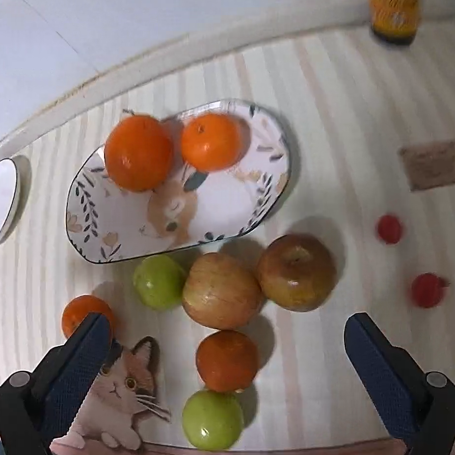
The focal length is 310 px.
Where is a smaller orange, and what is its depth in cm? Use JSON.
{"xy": [210, 142], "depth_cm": 27.6}
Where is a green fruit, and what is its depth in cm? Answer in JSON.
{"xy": [158, 281], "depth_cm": 25.9}
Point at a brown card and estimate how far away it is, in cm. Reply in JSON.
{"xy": [433, 165], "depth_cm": 25.1}
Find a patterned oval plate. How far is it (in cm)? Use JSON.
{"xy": [253, 202], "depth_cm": 29.1}
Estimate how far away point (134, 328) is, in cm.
31.0
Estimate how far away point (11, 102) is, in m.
0.376
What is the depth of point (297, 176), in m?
0.295
